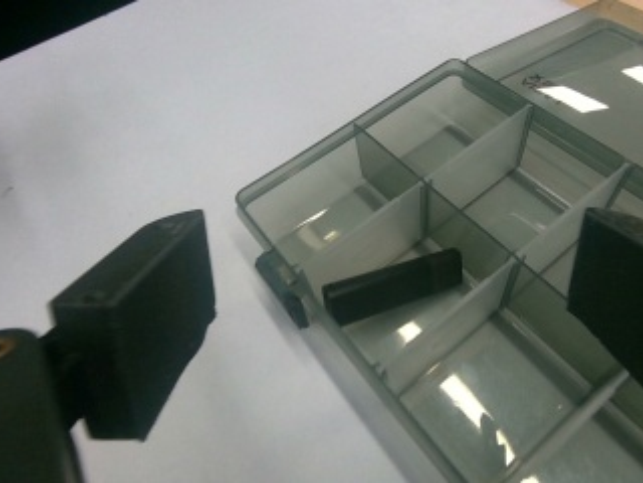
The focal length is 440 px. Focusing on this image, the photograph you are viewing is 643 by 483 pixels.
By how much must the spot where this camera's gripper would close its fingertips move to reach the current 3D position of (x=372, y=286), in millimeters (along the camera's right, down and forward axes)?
(1, 11, 61)

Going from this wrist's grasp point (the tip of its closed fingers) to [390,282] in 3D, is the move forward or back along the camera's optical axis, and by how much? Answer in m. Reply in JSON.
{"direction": "forward", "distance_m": 0.063}

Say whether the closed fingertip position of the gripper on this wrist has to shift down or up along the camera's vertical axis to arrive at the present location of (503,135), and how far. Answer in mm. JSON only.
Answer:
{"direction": "up", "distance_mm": 53}

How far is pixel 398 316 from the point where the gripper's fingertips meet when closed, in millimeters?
82

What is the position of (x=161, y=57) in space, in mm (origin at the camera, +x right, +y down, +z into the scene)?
(-118, -137, 335)

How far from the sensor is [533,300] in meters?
0.15

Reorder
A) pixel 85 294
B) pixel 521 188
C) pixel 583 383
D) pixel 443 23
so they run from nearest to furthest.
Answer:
pixel 85 294 < pixel 583 383 < pixel 521 188 < pixel 443 23

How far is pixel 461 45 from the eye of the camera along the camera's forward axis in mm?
281

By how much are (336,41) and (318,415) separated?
250 mm

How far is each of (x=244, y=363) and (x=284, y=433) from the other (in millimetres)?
35

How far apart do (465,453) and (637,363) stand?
0.10 m

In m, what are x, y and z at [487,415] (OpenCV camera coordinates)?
(0.062, 0.066, 0.159)

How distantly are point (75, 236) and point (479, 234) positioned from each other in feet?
0.70

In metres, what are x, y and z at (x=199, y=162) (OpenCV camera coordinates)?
(-0.071, -0.047, 0.266)

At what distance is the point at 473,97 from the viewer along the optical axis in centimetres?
21.9

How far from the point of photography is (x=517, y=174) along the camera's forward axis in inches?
8.41

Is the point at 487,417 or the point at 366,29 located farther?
the point at 366,29

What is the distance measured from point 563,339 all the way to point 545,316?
0.036 feet

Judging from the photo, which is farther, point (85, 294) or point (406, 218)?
point (406, 218)

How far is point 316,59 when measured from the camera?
0.30m

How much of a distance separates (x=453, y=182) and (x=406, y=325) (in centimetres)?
6.5

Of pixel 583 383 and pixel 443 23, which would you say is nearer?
pixel 583 383

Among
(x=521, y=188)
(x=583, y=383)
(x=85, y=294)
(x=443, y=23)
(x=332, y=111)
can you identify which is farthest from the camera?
(x=443, y=23)

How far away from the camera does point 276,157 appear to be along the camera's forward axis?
0.840 feet

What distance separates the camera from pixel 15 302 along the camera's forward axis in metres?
0.23

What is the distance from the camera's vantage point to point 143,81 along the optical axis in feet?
1.05

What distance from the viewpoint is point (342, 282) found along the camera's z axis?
17.2 cm
